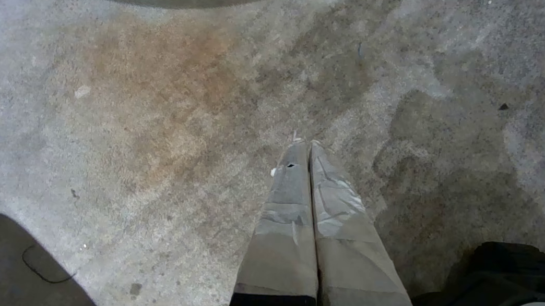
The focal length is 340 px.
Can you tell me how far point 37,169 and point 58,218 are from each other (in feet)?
0.295

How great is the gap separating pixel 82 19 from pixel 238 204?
0.396m

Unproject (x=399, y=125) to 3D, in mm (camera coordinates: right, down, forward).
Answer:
(205, -44, 543)

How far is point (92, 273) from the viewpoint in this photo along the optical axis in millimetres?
564

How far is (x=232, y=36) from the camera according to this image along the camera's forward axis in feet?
1.808

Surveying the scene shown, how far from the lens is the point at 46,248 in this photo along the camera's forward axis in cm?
56.7

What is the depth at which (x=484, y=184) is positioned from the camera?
1.770ft

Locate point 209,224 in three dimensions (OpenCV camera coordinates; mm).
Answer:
(-105, 119, 555)

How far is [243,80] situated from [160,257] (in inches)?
12.80

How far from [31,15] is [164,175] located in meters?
0.343

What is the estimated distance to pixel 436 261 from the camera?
0.544 metres

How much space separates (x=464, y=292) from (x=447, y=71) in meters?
0.344

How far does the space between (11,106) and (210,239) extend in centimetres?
40.1

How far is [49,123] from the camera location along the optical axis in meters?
0.565

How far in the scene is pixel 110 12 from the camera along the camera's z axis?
0.558 m

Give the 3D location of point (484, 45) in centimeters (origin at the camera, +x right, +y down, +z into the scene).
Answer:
(33.6, -17.0, 53.7)

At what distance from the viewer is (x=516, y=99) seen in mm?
536

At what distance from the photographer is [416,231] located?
1.787ft
